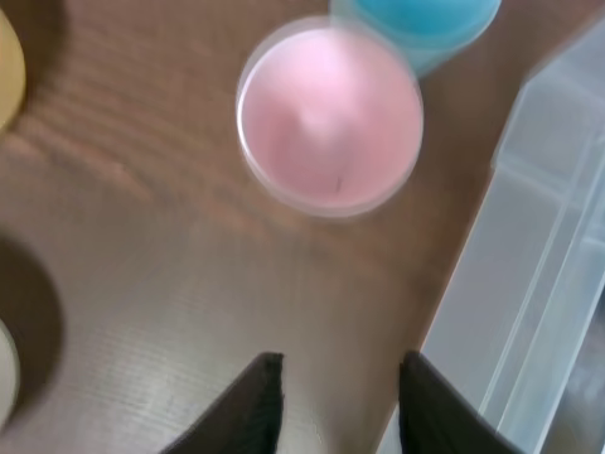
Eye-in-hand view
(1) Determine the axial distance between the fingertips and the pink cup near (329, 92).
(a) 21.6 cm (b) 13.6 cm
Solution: (b)
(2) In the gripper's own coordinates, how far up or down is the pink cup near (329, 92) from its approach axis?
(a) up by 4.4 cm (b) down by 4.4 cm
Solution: (a)
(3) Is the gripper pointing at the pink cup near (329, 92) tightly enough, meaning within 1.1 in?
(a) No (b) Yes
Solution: (a)
